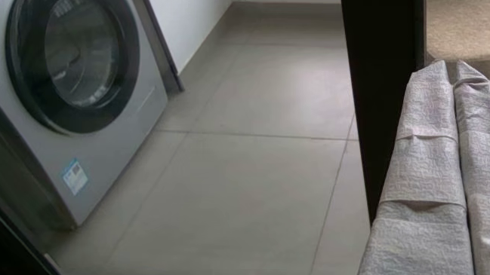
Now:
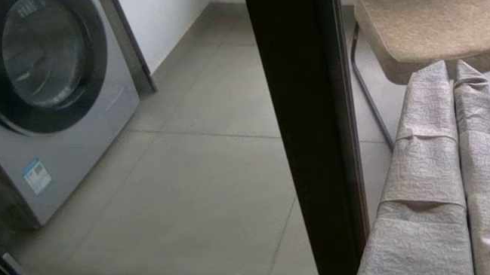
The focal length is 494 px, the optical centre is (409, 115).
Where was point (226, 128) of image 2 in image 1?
[256, 128]
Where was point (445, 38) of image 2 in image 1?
[483, 38]
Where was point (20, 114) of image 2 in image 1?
[61, 113]
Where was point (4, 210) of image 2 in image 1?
[43, 210]
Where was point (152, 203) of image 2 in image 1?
[186, 203]
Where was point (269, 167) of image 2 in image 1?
[302, 167]
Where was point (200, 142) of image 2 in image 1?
[231, 142]
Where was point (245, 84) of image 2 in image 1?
[273, 84]
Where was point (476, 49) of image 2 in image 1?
out of view
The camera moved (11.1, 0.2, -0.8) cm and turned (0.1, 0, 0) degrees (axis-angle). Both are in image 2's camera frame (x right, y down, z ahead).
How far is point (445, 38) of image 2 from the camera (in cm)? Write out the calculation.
Same point in image 1: (483, 38)
Lens distortion: small
Corrected for the turn = (483, 38) rotated by (-0.1, 0, 0) degrees = (483, 39)
Parallax in x = 483 - 445 = 38 px
Pixels from centre = 483 - 409 = 74 px
Depth = (focal length · move right - pixels from centre · move ahead) / parallax = (494 · 11.1 - 74 · (-0.8)) / 38 = (5483.4 - (-59.2)) / 38 = 5542.6 / 38 = 145.9 cm
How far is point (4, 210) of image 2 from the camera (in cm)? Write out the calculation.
Same point in image 1: (43, 210)
Lens distortion: small
Corrected for the turn = (43, 210) rotated by (-0.1, 0, 0) degrees = (43, 211)
Parallax in x = 43 - 4 = 39 px
Pixels from centre = 43 - 409 = -366 px
Depth = (focal length · move right - pixels from centre · move ahead) / parallax = (494 · 11.1 - (-366) · (-0.8)) / 39 = (5483.4 - 292.8) / 39 = 5190.6 / 39 = 133.1 cm
